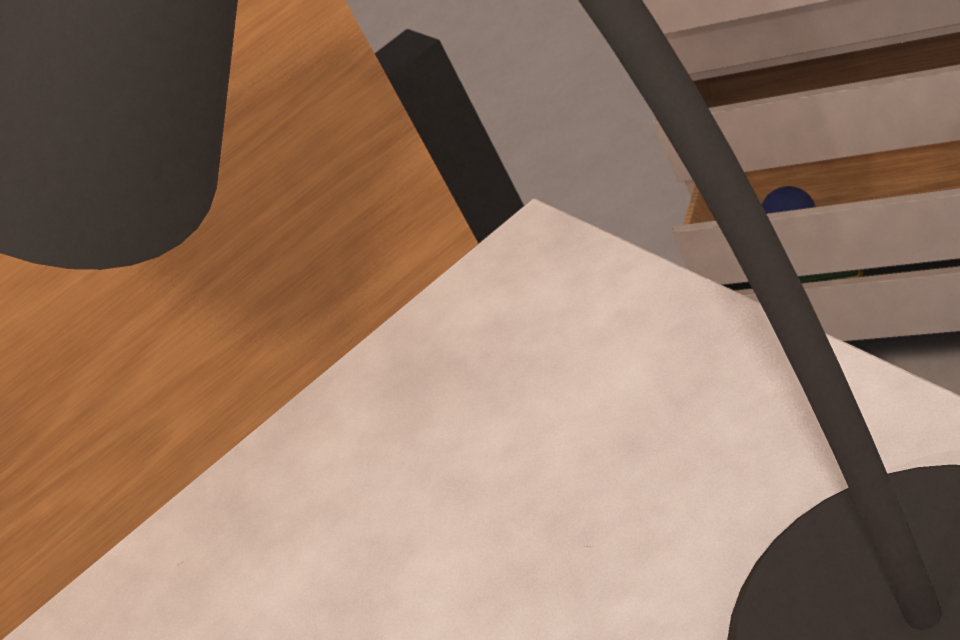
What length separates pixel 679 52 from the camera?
5.512 ft

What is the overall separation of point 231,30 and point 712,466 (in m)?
0.300

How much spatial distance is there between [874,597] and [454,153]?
1.388 meters

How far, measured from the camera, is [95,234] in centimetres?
36.3

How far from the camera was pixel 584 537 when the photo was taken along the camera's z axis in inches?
22.95

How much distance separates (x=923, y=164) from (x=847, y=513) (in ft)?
4.330

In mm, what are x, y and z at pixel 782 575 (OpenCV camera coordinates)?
(105, 89, 506)

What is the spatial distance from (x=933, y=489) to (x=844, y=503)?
0.102 feet

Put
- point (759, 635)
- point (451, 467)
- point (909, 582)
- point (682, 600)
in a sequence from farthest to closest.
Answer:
point (451, 467) > point (682, 600) > point (759, 635) > point (909, 582)

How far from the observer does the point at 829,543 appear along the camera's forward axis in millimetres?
508

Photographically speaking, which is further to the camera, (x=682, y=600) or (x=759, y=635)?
(x=682, y=600)

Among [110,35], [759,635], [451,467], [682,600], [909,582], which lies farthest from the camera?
[451,467]

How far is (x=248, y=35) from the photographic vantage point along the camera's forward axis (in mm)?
812

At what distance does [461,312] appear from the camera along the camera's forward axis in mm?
729

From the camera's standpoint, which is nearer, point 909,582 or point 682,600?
point 909,582

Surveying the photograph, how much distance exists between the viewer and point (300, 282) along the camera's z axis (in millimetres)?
884

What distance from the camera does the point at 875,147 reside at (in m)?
1.623

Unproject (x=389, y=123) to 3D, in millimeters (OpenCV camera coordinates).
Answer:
(-55, -119, 881)

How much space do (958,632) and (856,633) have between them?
0.106ft

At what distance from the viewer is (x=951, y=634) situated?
18.19 inches

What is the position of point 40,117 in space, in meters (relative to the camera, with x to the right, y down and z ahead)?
(-0.103, -0.047, 0.340)

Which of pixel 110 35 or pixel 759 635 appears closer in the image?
pixel 110 35
